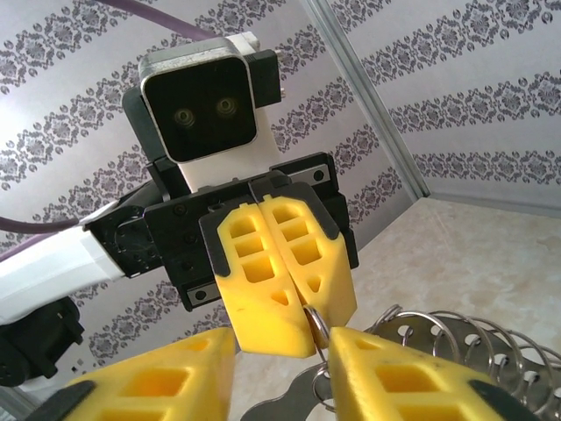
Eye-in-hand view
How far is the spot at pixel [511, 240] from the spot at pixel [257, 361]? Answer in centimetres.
Around 54.6 centimetres, point to point.
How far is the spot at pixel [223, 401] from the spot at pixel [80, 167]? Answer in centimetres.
Around 73.6 centimetres, point to point.
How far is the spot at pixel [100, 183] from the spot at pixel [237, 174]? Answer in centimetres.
Around 63.6 centimetres, point to point.
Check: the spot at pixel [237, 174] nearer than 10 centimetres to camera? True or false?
False.
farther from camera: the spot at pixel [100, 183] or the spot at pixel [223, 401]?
The spot at pixel [100, 183], I'd say.
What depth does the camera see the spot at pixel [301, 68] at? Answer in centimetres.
80.7 centimetres or so.
